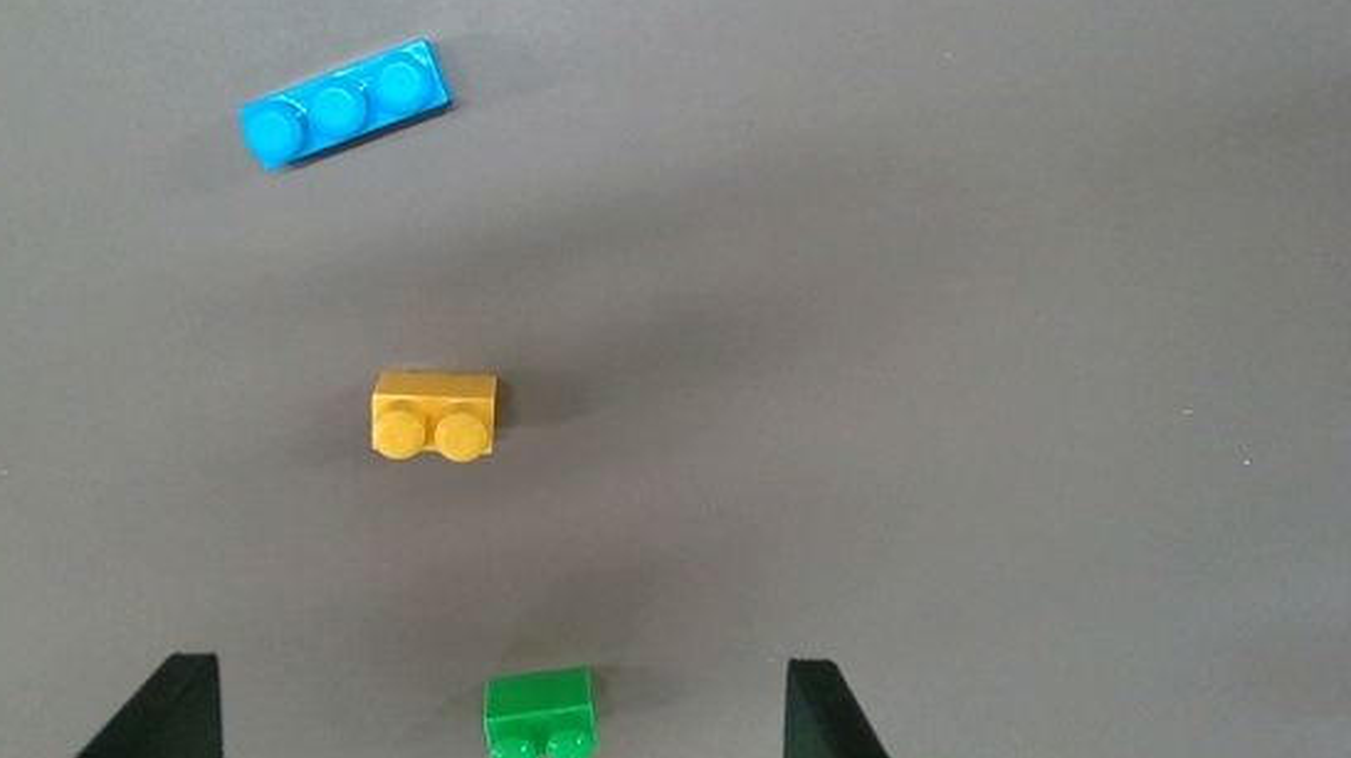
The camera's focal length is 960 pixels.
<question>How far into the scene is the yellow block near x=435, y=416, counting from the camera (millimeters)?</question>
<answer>Around 486 mm.</answer>
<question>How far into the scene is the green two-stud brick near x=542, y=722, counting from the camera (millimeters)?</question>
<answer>Around 539 mm.</answer>
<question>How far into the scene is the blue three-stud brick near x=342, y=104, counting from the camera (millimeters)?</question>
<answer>Around 437 mm.</answer>
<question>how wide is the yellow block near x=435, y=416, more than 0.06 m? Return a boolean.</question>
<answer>False</answer>
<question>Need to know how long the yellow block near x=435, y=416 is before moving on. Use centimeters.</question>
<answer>Around 6.3 cm.</answer>
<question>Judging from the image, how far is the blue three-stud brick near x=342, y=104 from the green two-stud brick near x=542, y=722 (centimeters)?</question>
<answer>Around 35.3 cm.</answer>
